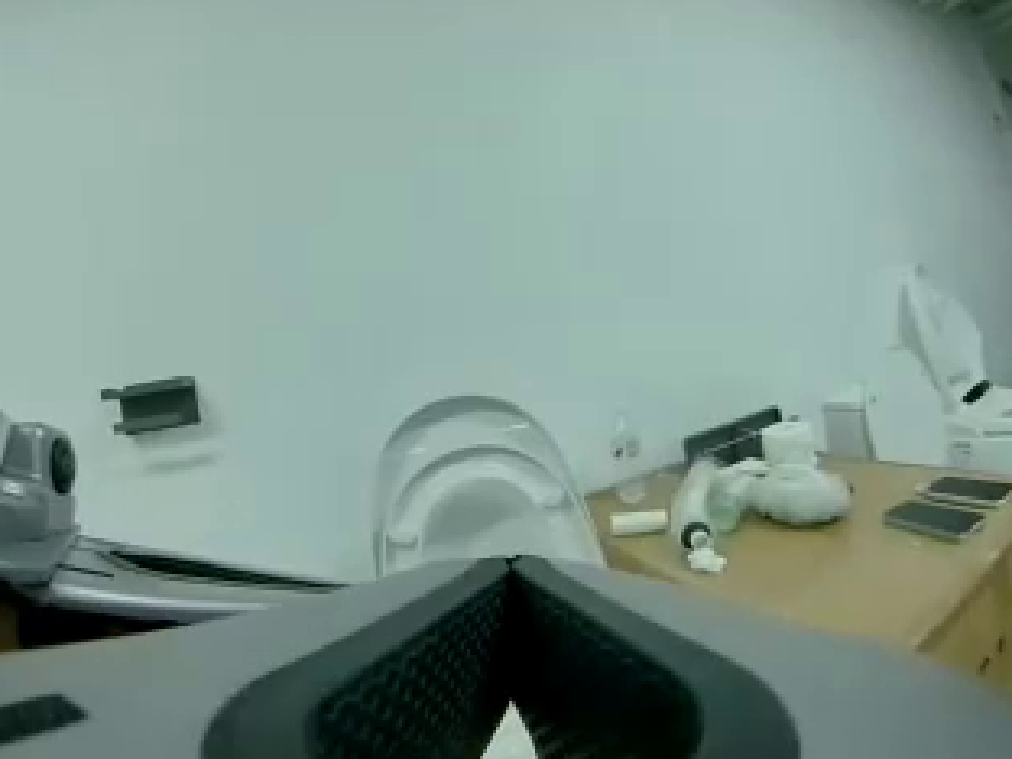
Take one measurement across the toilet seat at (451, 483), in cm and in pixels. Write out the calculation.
True span: about 31.6 cm
Edges: (379, 489), (570, 474)
Span in the image = sqrt((570 - 379)^2 + (489 - 474)^2) = 192 px
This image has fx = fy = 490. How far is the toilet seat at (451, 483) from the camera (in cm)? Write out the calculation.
Distance from the camera = focal length * true span / span in the image = 490 * 31.6 / 192 = 80.6 cm
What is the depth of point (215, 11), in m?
0.963
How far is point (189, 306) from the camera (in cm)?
90.8
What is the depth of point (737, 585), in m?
0.596
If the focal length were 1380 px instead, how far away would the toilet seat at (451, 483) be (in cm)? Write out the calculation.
Distance from the camera = focal length * true span / span in the image = 1380 * 31.6 / 192 = 227.1 cm
